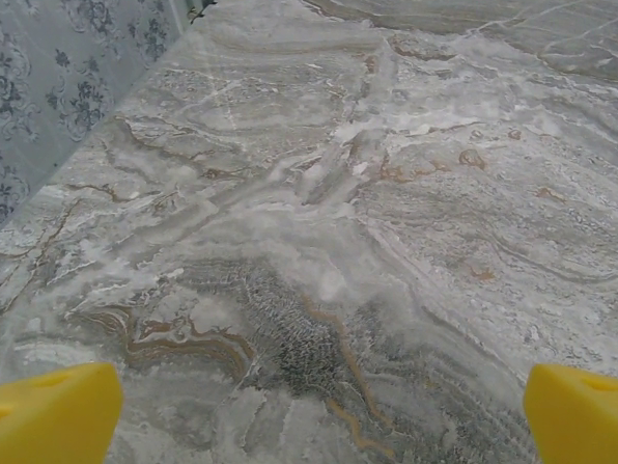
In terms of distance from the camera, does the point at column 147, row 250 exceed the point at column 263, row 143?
nope
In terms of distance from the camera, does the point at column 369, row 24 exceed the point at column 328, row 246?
yep
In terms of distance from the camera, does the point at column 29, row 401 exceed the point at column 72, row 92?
nope
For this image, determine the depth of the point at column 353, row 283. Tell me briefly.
I'd estimate 179 millimeters.
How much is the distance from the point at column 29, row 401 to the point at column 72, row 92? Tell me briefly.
I'd say 327 millimeters.
